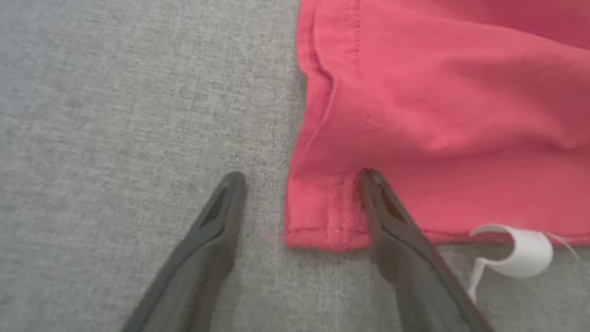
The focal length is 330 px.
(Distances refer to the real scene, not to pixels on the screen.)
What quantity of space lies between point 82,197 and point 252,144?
50mm

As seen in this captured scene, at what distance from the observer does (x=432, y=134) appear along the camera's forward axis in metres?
0.109

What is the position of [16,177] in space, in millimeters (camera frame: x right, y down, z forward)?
(-77, 3, 89)

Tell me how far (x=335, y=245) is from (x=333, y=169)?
0.081ft

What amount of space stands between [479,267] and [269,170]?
0.072 metres

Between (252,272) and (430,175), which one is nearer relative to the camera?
(252,272)

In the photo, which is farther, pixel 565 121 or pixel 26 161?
pixel 565 121

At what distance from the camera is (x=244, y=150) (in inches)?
4.07

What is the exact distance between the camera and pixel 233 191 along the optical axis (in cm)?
9.1

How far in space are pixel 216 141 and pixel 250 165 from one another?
1.3 centimetres

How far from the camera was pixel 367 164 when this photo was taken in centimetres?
10.8

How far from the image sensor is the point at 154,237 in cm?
8.9

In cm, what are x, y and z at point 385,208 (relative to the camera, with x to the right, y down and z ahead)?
(2.5, 1.2, 9.0)

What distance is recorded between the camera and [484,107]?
112mm

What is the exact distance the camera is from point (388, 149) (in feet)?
0.348

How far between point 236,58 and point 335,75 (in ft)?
0.123

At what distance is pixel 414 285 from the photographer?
0.072m

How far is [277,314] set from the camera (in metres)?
0.088

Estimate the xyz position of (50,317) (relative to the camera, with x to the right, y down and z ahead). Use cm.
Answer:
(-5.9, 3.7, 7.9)

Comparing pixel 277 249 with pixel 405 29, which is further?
pixel 405 29

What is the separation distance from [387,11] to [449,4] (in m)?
0.039
